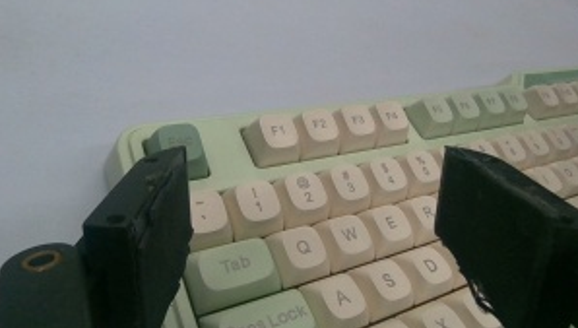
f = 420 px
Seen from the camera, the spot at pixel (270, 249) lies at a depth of 5.2 in.
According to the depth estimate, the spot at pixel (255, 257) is 5.0 in from the camera.
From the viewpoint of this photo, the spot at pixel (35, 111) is 7.1 in away.
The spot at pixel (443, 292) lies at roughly 5.7 in from the camera.
